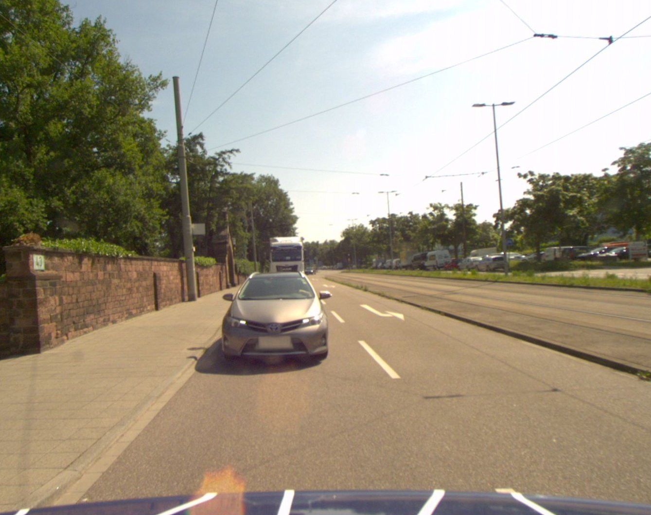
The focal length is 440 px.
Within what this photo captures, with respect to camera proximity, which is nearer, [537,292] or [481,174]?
[537,292]

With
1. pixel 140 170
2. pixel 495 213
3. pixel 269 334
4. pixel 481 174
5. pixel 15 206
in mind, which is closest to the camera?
pixel 269 334

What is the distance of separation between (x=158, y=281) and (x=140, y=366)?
8974 millimetres

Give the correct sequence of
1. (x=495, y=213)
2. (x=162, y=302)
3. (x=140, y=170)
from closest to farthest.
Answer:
(x=162, y=302) → (x=140, y=170) → (x=495, y=213)

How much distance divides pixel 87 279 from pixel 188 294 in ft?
31.8

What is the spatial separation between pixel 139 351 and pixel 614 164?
1656 inches

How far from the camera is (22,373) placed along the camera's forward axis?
7.08 metres

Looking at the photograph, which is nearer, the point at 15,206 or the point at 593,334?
the point at 593,334

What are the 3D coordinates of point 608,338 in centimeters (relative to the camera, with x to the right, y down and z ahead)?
(530, 155, 884)

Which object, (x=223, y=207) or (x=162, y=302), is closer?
(x=162, y=302)

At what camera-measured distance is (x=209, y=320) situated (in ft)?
42.8

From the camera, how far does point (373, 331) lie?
11.0 metres

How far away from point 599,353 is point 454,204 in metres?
54.8

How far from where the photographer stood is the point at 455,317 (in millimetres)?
12663

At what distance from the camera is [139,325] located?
12411mm

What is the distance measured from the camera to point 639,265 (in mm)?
35487

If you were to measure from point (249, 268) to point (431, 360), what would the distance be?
41.2m

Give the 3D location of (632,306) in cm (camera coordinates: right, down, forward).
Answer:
(839, 137, 1296)

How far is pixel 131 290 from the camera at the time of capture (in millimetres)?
13378

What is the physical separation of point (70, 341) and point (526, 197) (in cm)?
4414

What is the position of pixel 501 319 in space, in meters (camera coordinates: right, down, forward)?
(4.53, 1.63, 11.96)

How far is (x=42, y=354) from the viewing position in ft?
26.7

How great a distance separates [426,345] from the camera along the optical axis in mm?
9099
